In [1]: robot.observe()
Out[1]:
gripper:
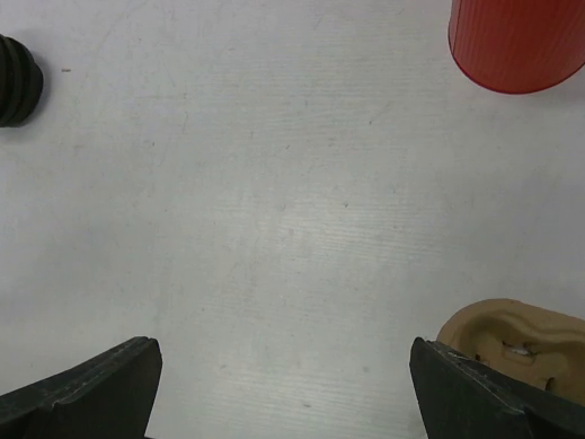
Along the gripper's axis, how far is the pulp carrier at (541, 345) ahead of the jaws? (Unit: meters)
0.056m
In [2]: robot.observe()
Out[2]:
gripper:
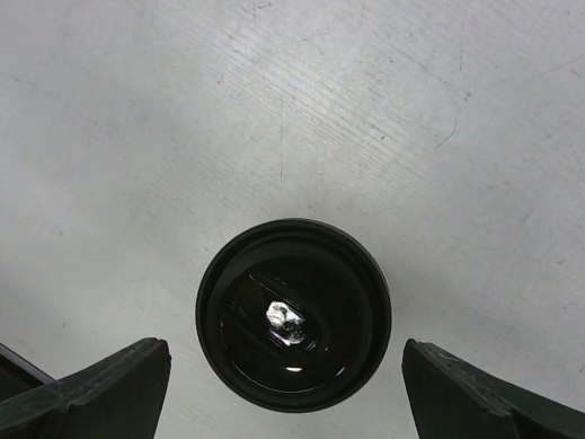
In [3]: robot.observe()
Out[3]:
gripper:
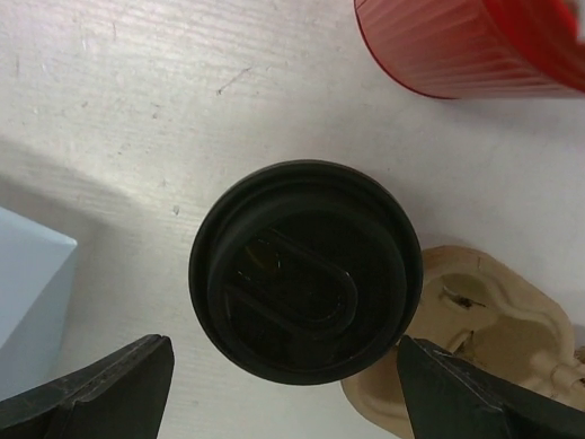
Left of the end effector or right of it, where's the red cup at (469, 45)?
right
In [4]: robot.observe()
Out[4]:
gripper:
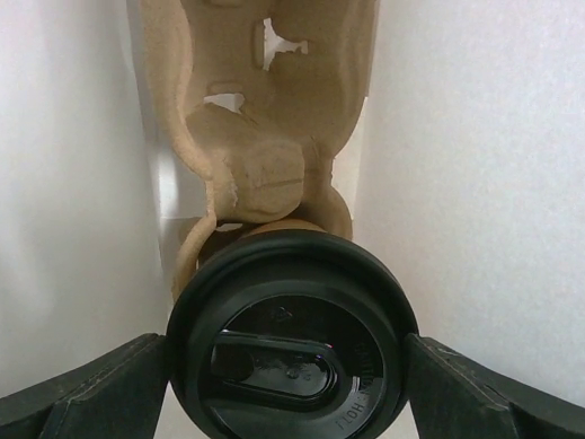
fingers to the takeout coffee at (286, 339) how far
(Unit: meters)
0.012m
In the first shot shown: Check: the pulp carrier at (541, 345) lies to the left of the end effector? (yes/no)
no
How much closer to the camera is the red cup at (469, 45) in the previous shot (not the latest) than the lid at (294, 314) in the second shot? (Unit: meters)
0.062m
